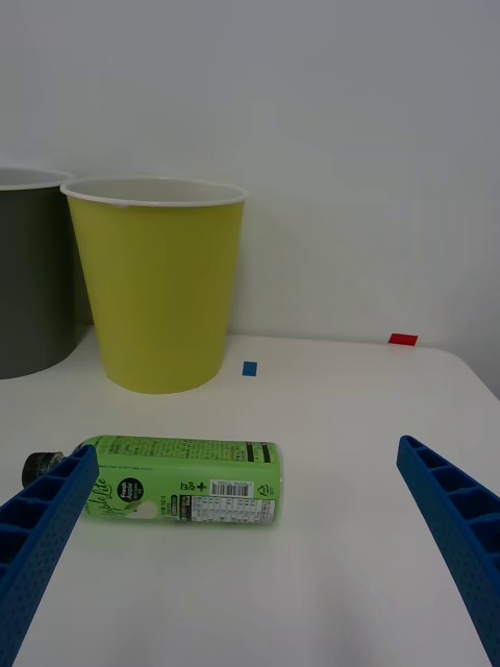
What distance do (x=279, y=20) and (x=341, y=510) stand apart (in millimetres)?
536

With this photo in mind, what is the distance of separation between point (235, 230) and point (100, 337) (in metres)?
0.205

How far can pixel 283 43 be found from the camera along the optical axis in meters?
0.483

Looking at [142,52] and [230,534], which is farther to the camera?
[142,52]

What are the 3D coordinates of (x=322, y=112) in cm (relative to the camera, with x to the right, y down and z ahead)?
(9.7, -28.5, 51.6)

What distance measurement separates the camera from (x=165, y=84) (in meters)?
0.506

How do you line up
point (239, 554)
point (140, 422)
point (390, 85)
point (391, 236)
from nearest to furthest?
point (239, 554) → point (140, 422) → point (390, 85) → point (391, 236)

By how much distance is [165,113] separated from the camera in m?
0.520

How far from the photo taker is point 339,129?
1.723ft

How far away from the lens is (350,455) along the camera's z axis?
1.382 feet

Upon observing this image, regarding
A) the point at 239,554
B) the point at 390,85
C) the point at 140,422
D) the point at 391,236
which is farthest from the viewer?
the point at 391,236

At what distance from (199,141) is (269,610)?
0.519 metres

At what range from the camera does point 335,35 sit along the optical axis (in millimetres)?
478

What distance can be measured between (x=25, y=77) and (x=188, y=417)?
467 millimetres

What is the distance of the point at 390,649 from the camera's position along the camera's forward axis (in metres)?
0.260

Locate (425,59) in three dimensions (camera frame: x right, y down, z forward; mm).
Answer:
(217, -334, 488)

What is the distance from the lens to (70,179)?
470 millimetres

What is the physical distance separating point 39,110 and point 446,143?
0.530m

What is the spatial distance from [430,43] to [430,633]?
0.593 m

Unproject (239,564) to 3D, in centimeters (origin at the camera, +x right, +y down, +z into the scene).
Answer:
(-0.5, 17.1, 30.6)

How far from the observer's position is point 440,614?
282 mm

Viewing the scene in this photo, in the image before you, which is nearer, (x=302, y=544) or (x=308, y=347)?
(x=302, y=544)

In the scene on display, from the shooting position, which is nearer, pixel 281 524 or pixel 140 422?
pixel 281 524
